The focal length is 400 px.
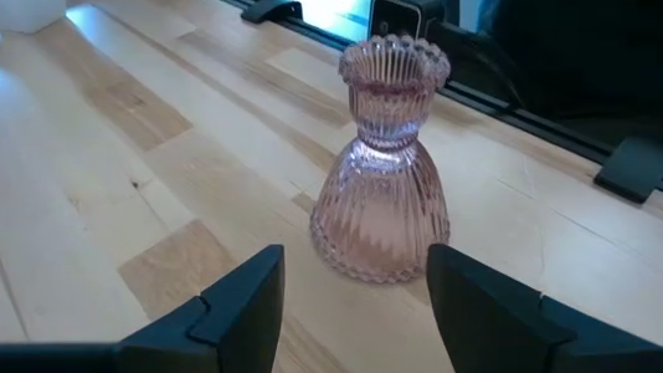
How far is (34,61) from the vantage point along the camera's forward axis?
36.5cm

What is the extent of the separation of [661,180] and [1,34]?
582 millimetres

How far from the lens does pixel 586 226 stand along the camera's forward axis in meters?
0.21

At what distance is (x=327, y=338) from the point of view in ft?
0.56

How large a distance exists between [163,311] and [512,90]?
10.18 inches

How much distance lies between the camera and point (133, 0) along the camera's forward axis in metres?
0.47

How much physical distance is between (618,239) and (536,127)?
0.09 metres

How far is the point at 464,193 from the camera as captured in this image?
8.97 inches

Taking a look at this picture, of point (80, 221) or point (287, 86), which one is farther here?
point (287, 86)

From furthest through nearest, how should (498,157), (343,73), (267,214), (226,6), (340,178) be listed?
(226,6) > (498,157) > (267,214) > (340,178) > (343,73)

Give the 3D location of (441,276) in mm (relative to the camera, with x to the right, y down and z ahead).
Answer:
(26, 21, 96)

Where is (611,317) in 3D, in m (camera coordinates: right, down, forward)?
(0.120, 0.056, 0.172)

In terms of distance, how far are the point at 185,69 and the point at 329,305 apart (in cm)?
25.6

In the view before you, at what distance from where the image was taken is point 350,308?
0.18m

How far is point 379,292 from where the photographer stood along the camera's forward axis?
185 millimetres

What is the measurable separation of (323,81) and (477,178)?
146mm

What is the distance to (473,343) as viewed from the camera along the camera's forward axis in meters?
0.08

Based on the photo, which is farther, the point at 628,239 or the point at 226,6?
the point at 226,6

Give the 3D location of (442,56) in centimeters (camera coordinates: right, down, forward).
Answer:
(4.1, -4.8, 15.2)

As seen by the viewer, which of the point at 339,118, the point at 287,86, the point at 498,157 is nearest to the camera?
the point at 498,157

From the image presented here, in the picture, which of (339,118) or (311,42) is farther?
(311,42)

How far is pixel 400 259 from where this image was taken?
0.623 feet

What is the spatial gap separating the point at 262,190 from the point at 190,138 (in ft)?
0.25
